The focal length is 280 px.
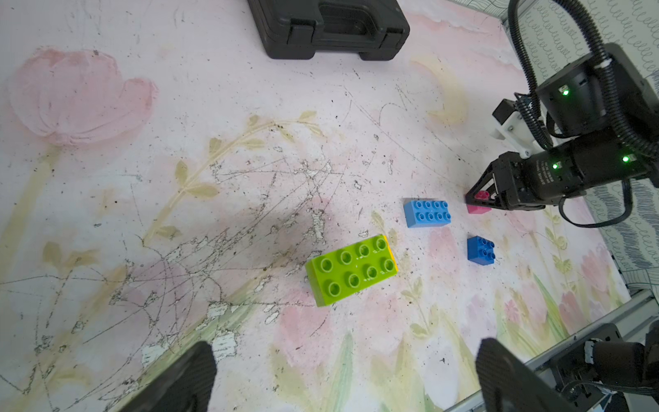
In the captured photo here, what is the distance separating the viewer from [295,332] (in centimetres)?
28.5

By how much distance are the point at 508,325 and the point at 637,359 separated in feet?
0.515

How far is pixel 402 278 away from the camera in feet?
1.149

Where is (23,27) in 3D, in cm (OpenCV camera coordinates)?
(-29.8, -16.4, 28.6)

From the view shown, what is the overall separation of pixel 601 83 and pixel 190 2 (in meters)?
0.472

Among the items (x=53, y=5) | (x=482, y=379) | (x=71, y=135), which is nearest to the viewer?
(x=482, y=379)

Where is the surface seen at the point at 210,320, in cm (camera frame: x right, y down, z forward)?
(-10.8, 9.8, 26.2)

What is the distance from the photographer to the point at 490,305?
390mm

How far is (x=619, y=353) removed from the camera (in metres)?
0.365

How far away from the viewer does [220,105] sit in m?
0.336

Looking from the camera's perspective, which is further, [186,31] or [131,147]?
[186,31]

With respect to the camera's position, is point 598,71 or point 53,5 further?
point 53,5

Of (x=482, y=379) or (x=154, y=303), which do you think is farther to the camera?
(x=154, y=303)

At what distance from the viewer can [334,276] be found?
0.196 meters

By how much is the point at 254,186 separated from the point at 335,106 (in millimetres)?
171

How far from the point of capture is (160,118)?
30.5cm

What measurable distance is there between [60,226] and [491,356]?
0.321 metres

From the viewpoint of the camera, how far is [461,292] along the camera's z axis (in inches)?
14.88

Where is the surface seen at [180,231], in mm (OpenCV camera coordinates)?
(-143, 23, 278)

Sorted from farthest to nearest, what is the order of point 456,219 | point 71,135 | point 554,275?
point 554,275
point 456,219
point 71,135

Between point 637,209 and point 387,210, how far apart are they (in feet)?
2.078

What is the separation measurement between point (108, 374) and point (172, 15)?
367 mm

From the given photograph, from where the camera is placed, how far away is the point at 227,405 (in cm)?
24.7
